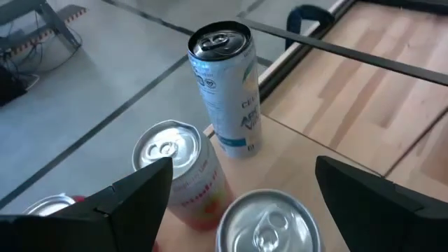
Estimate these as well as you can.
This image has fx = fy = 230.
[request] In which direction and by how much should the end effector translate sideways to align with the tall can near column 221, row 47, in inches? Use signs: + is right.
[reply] -0.5
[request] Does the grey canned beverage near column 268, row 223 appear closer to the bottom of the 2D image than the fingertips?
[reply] yes
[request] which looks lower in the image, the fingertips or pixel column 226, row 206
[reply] pixel column 226, row 206
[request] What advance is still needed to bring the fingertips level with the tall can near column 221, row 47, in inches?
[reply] 3.6
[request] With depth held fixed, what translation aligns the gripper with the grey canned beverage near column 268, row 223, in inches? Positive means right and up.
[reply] [0.5, -1.5]
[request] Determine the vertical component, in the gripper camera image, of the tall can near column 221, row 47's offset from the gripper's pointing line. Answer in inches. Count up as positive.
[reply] 2.1
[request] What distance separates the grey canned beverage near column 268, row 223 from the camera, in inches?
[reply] 4.9
